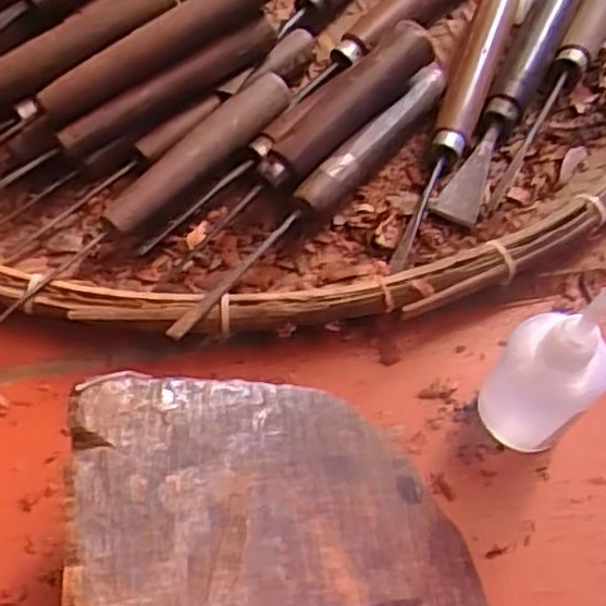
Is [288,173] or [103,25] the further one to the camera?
[103,25]

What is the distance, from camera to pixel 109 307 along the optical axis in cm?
30.0

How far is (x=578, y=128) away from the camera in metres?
0.38

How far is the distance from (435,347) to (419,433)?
4.0 centimetres

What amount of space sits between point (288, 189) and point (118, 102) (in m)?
0.08

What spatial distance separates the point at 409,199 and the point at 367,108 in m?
0.05

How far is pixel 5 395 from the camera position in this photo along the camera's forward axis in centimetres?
30.6

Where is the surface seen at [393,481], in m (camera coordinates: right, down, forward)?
(0.032, 0.062, 0.267)

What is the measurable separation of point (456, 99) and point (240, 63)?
104mm

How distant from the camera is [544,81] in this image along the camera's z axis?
0.38m

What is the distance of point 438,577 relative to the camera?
0.840 ft

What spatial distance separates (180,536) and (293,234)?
0.16 meters

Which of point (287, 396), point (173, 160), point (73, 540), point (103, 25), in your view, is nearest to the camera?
point (73, 540)

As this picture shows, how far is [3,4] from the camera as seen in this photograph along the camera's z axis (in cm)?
37.5

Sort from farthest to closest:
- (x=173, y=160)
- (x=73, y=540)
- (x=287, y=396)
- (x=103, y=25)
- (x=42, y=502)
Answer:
(x=103, y=25) → (x=173, y=160) → (x=42, y=502) → (x=287, y=396) → (x=73, y=540)

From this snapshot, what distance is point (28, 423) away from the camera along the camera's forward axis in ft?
0.99

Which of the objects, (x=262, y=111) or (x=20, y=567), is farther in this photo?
(x=262, y=111)

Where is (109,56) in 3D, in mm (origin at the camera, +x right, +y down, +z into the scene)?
(-84, -107, 332)

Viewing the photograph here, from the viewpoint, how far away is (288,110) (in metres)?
0.36

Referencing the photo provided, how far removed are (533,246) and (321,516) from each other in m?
0.15

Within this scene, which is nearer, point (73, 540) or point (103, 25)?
point (73, 540)

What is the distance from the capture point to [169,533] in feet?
0.70

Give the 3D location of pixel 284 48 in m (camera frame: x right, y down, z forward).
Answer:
(-0.009, -0.125, 0.376)
